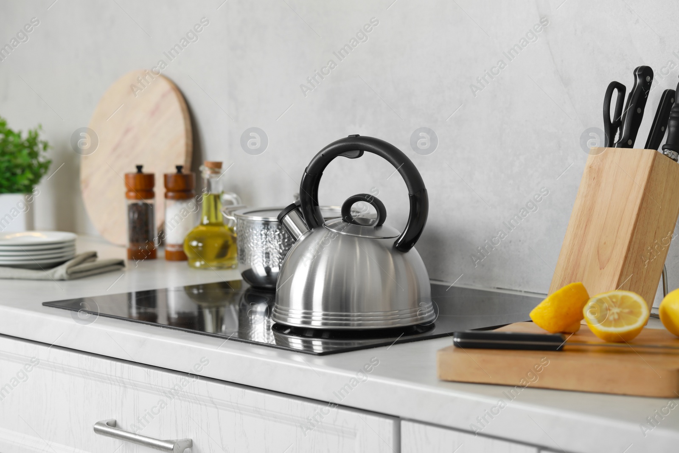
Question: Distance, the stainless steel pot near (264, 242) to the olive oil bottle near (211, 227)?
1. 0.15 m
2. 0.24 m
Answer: 2.

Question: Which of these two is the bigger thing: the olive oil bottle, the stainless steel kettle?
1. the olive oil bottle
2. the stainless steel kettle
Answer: 2.

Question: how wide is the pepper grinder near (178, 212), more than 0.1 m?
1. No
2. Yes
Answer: 1.

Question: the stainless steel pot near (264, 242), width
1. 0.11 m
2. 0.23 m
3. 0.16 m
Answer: 3.

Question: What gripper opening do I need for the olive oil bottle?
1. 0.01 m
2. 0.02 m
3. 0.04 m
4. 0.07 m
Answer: 4.

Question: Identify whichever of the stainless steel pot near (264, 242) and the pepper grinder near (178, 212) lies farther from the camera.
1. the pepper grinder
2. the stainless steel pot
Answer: 1.

